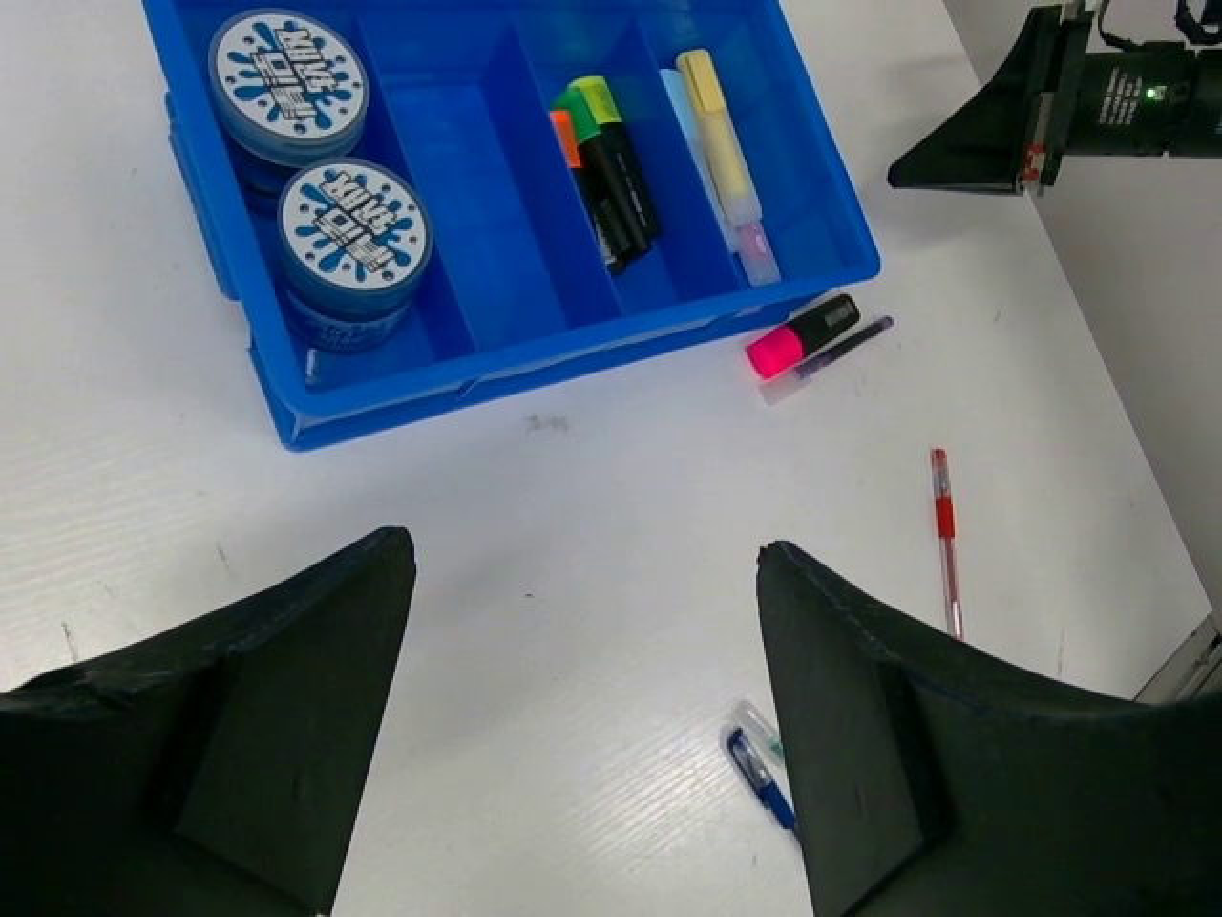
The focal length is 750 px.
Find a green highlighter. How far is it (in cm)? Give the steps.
Position in the image: (600, 161)
Edge pixels: (567, 89), (638, 254)
Size in pixels = √((638 - 567)² + (254 - 89)²) = 180 px
Real size ≈ 10.6 cm
Depth = focal length · real size / size in pixels = 750 · 10.6 / 180 = 44.2 cm
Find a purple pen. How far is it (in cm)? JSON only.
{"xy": [787, 383], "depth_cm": 50.7}
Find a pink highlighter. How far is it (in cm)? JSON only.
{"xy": [787, 344], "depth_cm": 49.4}
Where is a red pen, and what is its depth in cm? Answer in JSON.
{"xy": [944, 511], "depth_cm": 54.6}
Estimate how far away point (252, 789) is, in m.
0.085
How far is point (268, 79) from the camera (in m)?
0.312
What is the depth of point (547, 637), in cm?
39.6
